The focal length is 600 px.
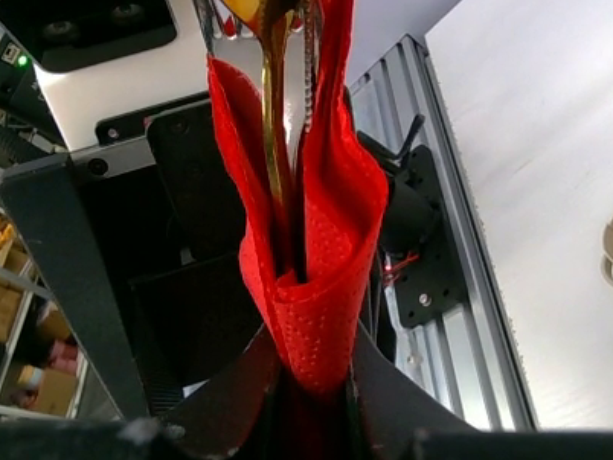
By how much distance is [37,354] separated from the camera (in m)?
3.839

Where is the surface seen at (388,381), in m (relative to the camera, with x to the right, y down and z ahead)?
(0.013, 0.024, 0.094)

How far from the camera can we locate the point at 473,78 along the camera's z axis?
2.023 feet

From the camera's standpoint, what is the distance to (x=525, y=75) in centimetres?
55.3

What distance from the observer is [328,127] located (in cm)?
10.2

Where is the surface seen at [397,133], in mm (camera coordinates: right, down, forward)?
(104, -110, 682)

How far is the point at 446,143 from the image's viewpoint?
23.99 inches

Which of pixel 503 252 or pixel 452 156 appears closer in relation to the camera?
pixel 503 252

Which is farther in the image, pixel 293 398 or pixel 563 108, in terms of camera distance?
pixel 563 108

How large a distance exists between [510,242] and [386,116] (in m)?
0.285

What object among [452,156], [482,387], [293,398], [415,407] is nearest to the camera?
[415,407]

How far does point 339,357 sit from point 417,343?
1.408ft

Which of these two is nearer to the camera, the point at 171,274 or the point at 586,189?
the point at 171,274

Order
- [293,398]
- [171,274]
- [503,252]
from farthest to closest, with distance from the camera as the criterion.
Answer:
1. [503,252]
2. [171,274]
3. [293,398]

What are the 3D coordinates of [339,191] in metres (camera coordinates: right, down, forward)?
(0.006, -0.007, 0.103)

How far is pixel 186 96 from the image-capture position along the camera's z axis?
0.627ft

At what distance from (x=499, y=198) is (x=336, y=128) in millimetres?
441

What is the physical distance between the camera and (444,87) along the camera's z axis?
65.0 centimetres

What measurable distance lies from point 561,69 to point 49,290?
48.3 cm

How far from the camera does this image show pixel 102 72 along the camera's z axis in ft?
0.609

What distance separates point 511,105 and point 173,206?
0.440 metres

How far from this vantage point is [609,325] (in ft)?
1.256

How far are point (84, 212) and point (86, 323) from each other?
0.105 feet
